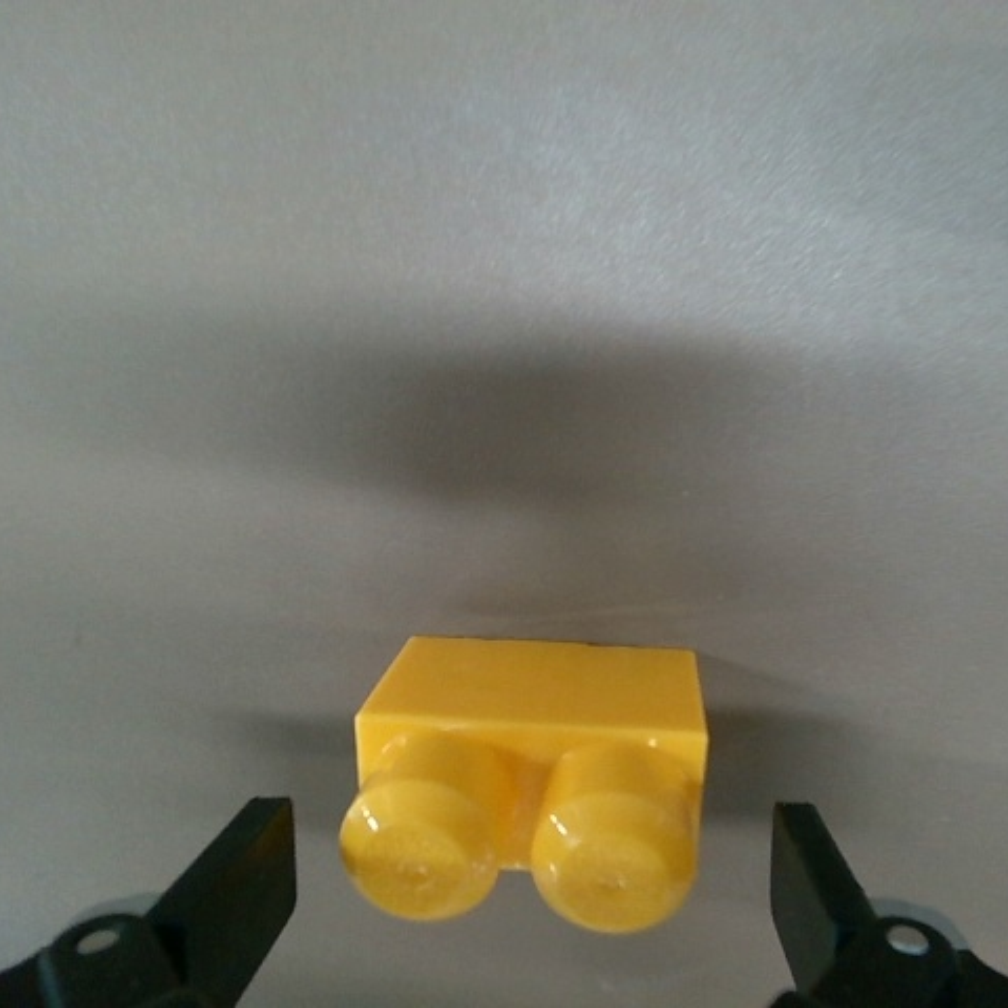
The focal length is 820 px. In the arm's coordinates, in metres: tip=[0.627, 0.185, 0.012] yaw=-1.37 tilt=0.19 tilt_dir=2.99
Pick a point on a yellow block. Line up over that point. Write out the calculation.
Yellow block: pixel (547, 757)
Where the gripper would land: (537, 820)
Gap right in the picture: about 0.004 m
Gap up in the picture: about 0.020 m
Picture right, in the arm's axes = (cos(yaw), sin(yaw)) = (cos(-1.37), sin(-1.37)) = (0.199, -0.980)
Picture up, in the arm's axes = (-sin(yaw), cos(yaw)) = (0.980, 0.199)
Move = gap right * picture right + gap up * picture up = 0.004 * (0.199, -0.980) + 0.020 * (0.980, 0.199) = (0.020, 0.000) m
New position = tip + move = (0.627, 0.185) + (0.020, 0.000) = (0.647, 0.185) m
Distance to move = sqrt(0.020^2 + 0.000^2) = 0.02000 m
Lined up already (within 0.02 m)? 0.02000 >= 0.02, so no
